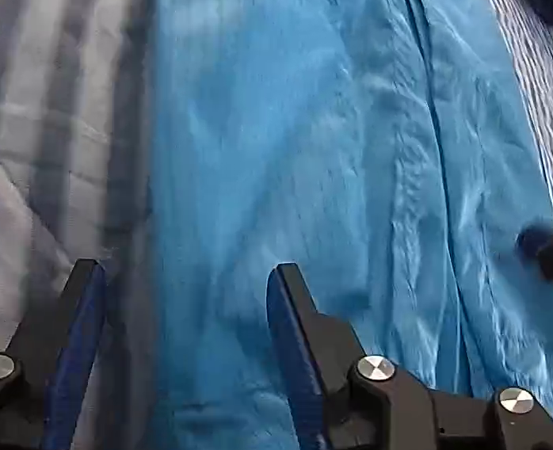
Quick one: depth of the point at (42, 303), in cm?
11.4 cm from the camera.
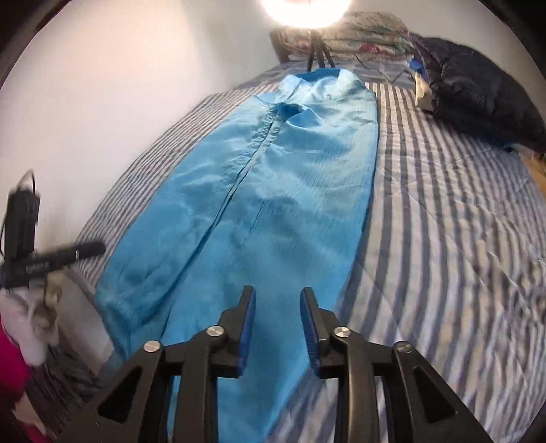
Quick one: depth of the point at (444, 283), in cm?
16.8 cm from the camera.
